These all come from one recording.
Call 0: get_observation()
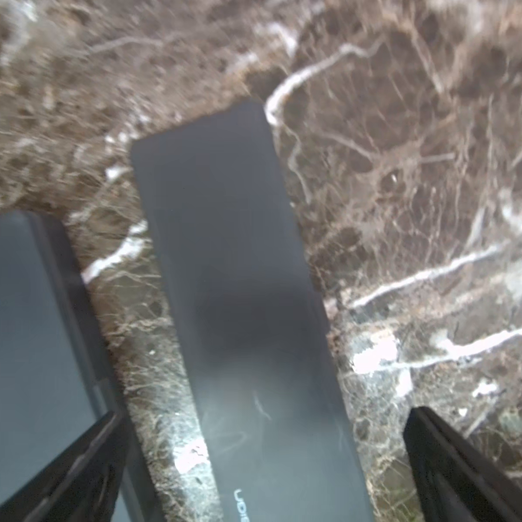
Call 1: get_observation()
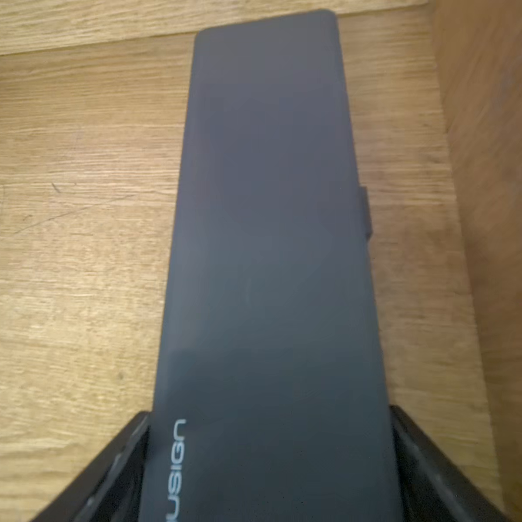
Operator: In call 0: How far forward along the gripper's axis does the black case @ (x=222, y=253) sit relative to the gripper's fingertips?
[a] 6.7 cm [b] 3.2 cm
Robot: [a] 6.7 cm
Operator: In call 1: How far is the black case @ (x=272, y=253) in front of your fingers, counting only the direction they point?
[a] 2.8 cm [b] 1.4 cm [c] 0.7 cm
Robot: [a] 2.8 cm
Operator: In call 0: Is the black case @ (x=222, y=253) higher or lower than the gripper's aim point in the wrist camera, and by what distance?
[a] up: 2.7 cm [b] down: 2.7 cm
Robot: [a] up: 2.7 cm
